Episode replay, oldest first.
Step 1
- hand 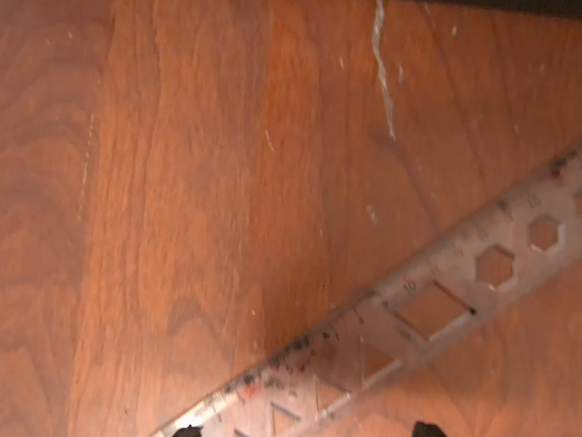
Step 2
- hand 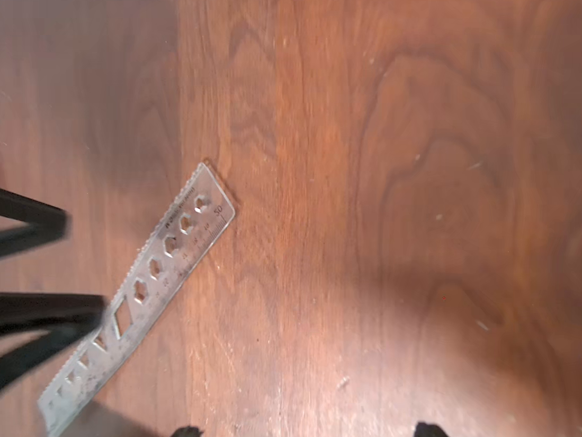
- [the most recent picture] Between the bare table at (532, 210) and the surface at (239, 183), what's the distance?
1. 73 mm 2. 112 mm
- 2.
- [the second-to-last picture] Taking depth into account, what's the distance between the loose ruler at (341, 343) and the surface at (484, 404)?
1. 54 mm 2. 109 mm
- 1.
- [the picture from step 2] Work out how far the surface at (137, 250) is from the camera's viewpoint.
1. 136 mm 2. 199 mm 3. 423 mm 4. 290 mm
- 2.
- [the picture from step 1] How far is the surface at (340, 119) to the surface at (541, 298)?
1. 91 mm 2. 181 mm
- 1.
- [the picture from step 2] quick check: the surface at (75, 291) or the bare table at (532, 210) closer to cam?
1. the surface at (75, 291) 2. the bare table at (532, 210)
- 2.
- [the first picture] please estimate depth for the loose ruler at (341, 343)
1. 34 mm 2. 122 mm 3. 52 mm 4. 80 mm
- 2.
